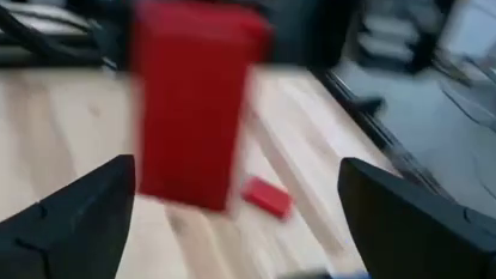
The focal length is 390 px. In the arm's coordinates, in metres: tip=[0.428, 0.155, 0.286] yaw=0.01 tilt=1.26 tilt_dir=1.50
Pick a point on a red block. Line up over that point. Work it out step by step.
Red block: pixel (200, 38)
Going straight down, the gripper lands at: (222, 210)
Offset right in the image ≈ -0.018 m
Offset up in the image ≈ 0.023 m
Image right, in the arm's axes = (cos(yaw), sin(yaw)) = (cos(0.01), sin(0.01)) = (1.000, 0.010)
Image up, in the arm's axes = (-sin(yaw), cos(yaw)) = (-0.010, 1.000)
Move = offset right * image right + offset up * image up = -0.018 * (1.000, 0.010) + 0.023 * (-0.010, 1.000) = (-0.018, 0.023) m
Target = tip + move = (0.428, 0.155) + (-0.018, 0.023) = (0.410, 0.178) m
Distance to move = sqrt((-0.018)^2 + 0.023^2) = 0.029 m
Already lined up (within 0.02 m)? 0.029 >= 0.02, so no
